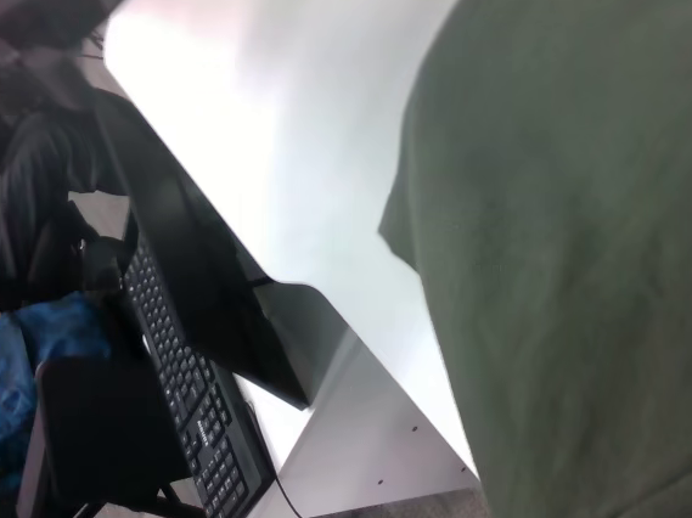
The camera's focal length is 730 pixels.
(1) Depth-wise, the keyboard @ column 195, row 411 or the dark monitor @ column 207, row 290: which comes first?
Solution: Of the keyboard @ column 195, row 411 and the dark monitor @ column 207, row 290, nearest the camera position is the dark monitor.
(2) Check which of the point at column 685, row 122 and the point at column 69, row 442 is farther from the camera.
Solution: Of the point at column 685, row 122 and the point at column 69, row 442, the one sitting further away is the point at column 69, row 442.
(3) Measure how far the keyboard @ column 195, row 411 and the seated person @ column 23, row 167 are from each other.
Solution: From the keyboard @ column 195, row 411 to the seated person @ column 23, row 167 it is 36.0in.
